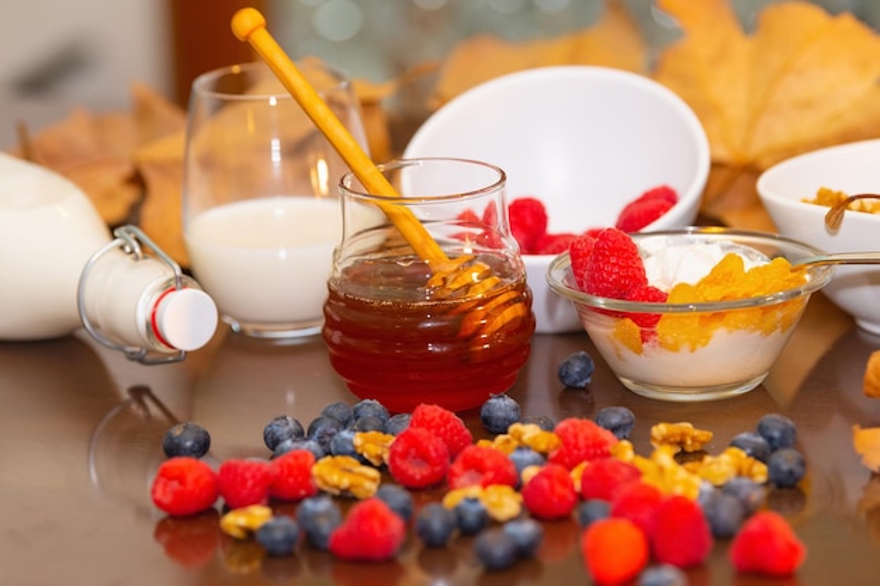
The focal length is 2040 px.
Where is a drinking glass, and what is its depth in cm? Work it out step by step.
Pixel: (264, 197)
Endpoints: (262, 65), (267, 337)
Span in pixels = √((267 − 262)² + (337 − 65)²) = 272 px
True span ≈ 10.8 cm
Distance = focal length × true span ÷ span in pixels = 2040 × 10.8 ÷ 272 = 81.0 cm
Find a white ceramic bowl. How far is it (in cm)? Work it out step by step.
Pixel: (575, 153)
Endpoints: (418, 131), (707, 170)
Span in pixels = √((707 − 418)² + (170 − 131)²) = 292 px
True span ≈ 12.5 cm
Distance = focal length × true span ÷ span in pixels = 2040 × 12.5 ÷ 292 = 87.3 cm
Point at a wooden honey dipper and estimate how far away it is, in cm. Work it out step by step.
Pixel: (373, 177)
Endpoints: (235, 14), (502, 326)
Span in pixels = √((502 − 235)² + (326 − 14)²) = 411 px
True span ≈ 14.6 cm
Distance = focal length × true span ÷ span in pixels = 2040 × 14.6 ÷ 411 = 72.5 cm
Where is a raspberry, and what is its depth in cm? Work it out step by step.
Pixel: (766, 547)
Endpoints: (734, 540), (806, 554)
Span in pixels = √((806 − 734)² + (554 − 540)²) = 73 px
True span ≈ 2.1 cm
Distance = focal length × true span ÷ span in pixels = 2040 × 2.1 ÷ 73 = 58.7 cm
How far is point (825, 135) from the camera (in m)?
0.874
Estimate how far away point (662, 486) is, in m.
0.628
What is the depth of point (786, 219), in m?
0.767
